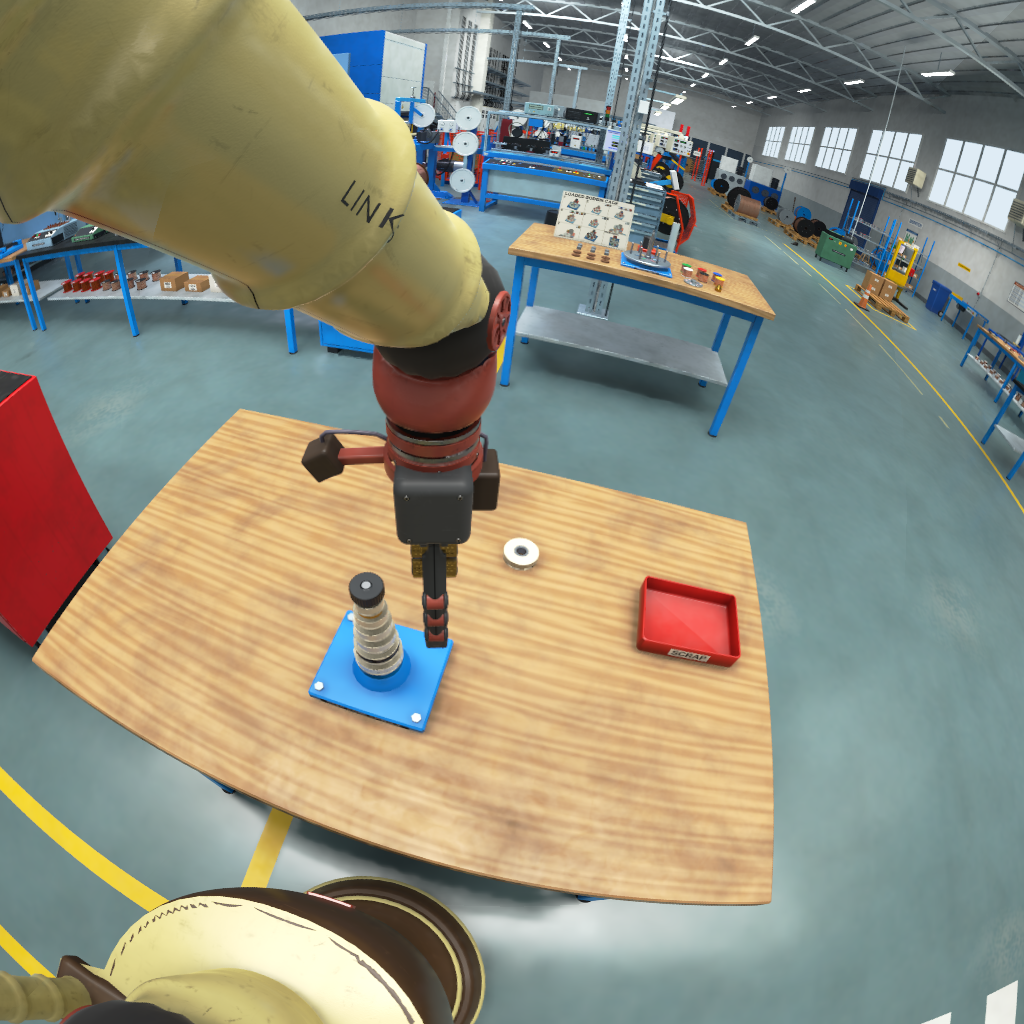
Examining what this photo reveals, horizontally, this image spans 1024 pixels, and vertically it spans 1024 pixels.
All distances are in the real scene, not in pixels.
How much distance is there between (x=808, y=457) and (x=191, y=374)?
4.008m

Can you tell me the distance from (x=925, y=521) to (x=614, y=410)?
7.452 feet

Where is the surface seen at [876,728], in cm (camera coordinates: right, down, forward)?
(146.7, 87.2, 151.8)

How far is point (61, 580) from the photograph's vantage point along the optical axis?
132.9 cm

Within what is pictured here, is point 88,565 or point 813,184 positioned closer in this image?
point 88,565

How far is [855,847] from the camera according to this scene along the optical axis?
1.176 m

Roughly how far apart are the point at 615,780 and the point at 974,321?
15194mm

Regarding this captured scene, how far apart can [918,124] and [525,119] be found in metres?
14.641

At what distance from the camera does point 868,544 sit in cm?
230.4

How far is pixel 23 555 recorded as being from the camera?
113.3 cm

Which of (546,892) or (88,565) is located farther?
(88,565)

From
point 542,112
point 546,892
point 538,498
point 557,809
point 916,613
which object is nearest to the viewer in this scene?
point 557,809

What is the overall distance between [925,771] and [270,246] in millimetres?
2435

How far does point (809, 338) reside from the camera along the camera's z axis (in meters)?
4.637

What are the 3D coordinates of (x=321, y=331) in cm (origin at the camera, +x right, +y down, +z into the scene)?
(-119.7, -113.4, 286.3)

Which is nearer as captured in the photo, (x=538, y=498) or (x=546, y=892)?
(x=538, y=498)

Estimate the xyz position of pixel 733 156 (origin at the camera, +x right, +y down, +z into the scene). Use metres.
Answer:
(17.565, -28.191, 30.149)

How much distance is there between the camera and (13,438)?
40.26 inches

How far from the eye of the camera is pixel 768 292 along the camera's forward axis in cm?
574.1

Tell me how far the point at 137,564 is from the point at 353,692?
0.492m

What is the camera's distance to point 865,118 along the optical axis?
508.18 inches

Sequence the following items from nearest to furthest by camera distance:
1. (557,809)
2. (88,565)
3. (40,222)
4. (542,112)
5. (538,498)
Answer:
1. (557,809)
2. (538,498)
3. (88,565)
4. (40,222)
5. (542,112)

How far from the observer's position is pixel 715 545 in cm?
93.6
